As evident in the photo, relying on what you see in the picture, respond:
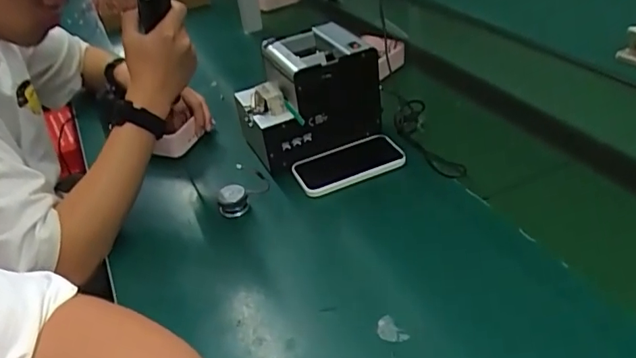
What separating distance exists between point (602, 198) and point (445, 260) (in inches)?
8.53

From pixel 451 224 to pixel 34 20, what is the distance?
2.002 feet

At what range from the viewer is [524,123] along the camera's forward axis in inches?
33.40

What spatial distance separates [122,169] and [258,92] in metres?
0.21

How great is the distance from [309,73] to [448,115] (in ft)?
0.85

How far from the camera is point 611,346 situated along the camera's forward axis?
50.8 cm

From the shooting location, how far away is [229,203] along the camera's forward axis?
66.9 cm

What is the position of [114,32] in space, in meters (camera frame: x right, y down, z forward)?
(-0.518, -0.372, 1.318)

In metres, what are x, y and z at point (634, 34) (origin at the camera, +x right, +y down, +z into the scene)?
(0.549, -0.251, 0.898)

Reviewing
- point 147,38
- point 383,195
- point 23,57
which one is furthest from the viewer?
point 23,57

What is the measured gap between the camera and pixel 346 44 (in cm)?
71.7

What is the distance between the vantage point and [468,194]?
66.8cm

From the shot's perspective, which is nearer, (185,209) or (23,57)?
(185,209)

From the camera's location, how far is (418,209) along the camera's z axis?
71.1cm

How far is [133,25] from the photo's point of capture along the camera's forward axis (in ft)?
2.15

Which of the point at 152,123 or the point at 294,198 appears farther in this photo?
the point at 294,198

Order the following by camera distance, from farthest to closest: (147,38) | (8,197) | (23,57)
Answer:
(23,57)
(147,38)
(8,197)

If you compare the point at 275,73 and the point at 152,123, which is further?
the point at 275,73

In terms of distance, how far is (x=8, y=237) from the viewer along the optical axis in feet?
1.89

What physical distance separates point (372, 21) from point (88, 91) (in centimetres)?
65.0

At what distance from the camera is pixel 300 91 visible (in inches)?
26.47

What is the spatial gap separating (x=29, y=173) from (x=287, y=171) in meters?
0.32

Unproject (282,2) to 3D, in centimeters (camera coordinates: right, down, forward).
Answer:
(-9.4, -46.7, 137.1)
